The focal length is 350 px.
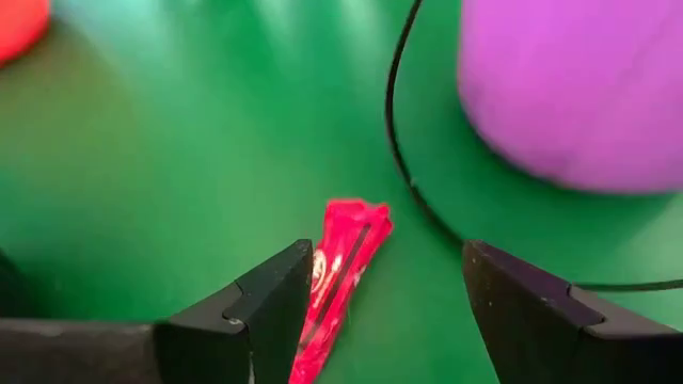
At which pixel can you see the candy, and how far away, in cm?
(345, 266), 16.3 cm

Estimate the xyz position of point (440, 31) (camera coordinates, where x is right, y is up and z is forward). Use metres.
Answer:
(0.077, 0.132, 0.277)

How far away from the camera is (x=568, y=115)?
142 mm

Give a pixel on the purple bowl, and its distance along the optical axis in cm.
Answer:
[575,86], 13.0 cm

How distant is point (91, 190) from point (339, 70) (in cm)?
19.0

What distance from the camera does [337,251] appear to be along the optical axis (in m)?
0.165

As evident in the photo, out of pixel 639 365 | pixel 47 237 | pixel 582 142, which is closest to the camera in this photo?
pixel 639 365

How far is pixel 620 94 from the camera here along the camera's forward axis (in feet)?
0.397

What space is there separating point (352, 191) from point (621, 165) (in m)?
0.130

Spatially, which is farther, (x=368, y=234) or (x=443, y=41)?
(x=443, y=41)

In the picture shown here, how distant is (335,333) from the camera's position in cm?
15.7

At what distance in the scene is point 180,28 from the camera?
1.026 feet

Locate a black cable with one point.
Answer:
(392, 129)

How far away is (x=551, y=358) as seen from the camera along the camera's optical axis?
6.2cm

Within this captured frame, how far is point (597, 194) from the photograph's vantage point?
189mm

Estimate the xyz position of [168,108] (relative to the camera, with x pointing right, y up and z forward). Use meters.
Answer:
(-0.132, 0.065, 0.257)

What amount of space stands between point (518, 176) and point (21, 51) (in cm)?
42.4

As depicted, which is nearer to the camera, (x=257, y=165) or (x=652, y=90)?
(x=652, y=90)

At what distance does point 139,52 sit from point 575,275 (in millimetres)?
360

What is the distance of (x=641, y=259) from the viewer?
16.9 centimetres
